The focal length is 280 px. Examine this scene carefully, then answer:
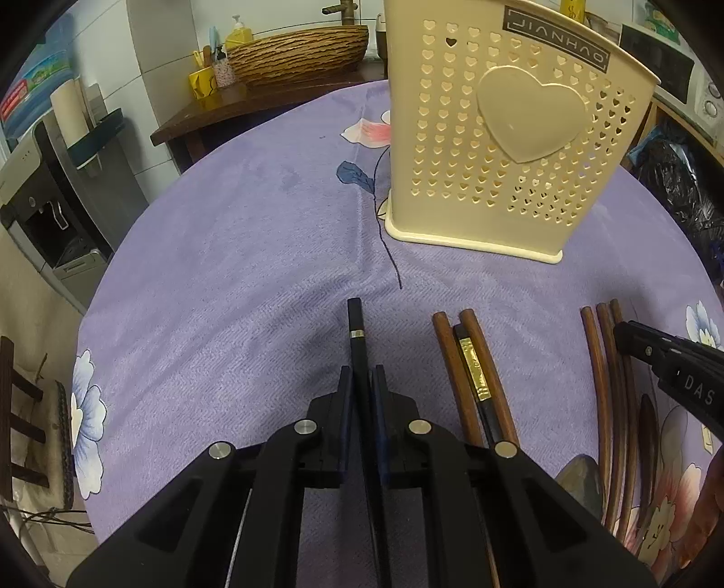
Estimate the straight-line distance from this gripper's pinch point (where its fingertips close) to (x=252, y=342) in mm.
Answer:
60

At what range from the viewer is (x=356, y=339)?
0.132m

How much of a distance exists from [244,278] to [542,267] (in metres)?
0.196

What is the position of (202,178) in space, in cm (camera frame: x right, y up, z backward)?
(-16.7, 13.1, -23.4)

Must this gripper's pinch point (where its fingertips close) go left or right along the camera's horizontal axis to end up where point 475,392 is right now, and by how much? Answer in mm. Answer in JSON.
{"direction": "right", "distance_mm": 52}

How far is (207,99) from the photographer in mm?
549

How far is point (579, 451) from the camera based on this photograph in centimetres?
9.6

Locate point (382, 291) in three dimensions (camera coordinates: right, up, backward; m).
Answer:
(0.011, 0.007, -0.151)

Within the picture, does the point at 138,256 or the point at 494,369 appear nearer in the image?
the point at 494,369

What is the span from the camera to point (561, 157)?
0.099m

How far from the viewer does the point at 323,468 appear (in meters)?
0.064

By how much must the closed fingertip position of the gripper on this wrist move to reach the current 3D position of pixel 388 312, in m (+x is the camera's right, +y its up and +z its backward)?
(0.013, 0.030, -0.014)

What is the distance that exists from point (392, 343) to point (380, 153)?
0.613 feet

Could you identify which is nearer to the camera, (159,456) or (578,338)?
(159,456)

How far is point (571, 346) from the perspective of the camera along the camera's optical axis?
129mm

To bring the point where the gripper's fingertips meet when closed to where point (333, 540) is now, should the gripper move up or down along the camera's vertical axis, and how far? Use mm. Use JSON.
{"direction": "down", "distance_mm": 66}

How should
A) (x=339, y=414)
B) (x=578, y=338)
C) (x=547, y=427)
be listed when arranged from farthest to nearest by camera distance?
1. (x=578, y=338)
2. (x=547, y=427)
3. (x=339, y=414)

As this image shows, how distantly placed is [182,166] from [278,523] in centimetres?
89.2

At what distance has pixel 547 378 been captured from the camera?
0.395 ft

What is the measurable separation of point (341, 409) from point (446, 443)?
0.036 metres

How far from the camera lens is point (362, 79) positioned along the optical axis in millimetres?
463

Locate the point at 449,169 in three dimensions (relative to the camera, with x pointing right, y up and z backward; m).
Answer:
(0.044, 0.069, -0.125)

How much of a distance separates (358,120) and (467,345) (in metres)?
0.287

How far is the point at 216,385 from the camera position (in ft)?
0.409

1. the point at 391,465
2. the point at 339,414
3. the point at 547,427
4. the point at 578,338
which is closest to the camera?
the point at 391,465

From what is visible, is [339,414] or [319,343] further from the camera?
[319,343]
